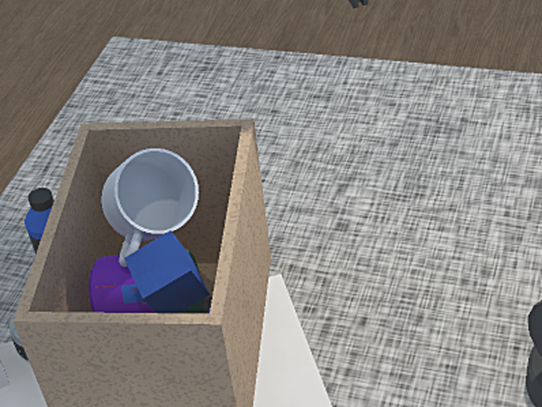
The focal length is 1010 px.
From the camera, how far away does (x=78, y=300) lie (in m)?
1.096

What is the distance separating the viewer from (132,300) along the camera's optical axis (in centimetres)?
104.9

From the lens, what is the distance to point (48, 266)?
1.002 meters

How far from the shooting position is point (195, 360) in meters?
0.951

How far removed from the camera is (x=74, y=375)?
3.232ft

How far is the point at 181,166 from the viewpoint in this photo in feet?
3.483

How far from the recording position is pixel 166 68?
1613mm

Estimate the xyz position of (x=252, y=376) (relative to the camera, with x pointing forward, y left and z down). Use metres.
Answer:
(1.109, 0.020, 0.190)

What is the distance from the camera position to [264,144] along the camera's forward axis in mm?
1449

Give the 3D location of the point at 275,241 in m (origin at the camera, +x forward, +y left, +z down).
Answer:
(1.303, -0.006, 0.049)
